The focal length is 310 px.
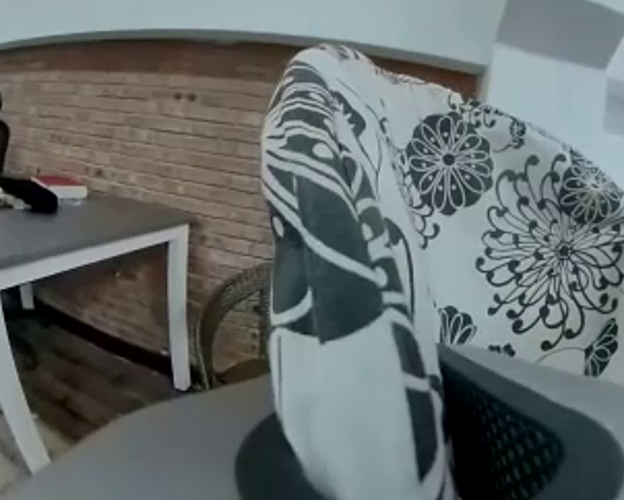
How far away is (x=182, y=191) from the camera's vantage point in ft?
4.199

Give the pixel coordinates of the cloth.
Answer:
(364, 358)

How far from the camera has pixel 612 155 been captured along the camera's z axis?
30.23 inches

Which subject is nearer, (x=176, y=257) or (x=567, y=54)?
(x=567, y=54)

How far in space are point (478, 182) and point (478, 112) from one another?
55mm

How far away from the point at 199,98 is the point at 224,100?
0.115 metres

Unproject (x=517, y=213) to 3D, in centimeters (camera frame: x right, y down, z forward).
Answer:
(15.4, -2.3, 20.1)

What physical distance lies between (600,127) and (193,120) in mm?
1488

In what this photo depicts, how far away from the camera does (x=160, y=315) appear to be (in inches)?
57.05

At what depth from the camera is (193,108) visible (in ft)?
3.933

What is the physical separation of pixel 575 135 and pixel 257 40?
1.144 metres

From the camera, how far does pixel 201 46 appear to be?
3.733 feet

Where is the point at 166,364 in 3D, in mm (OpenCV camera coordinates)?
(-688, 536, 1498)

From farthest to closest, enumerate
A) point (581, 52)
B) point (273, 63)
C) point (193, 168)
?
point (193, 168) > point (273, 63) > point (581, 52)

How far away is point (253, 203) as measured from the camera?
1.210 metres

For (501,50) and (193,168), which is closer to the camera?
(501,50)

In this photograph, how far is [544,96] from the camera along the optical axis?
2.230ft

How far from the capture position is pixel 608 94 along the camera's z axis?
2.225 feet
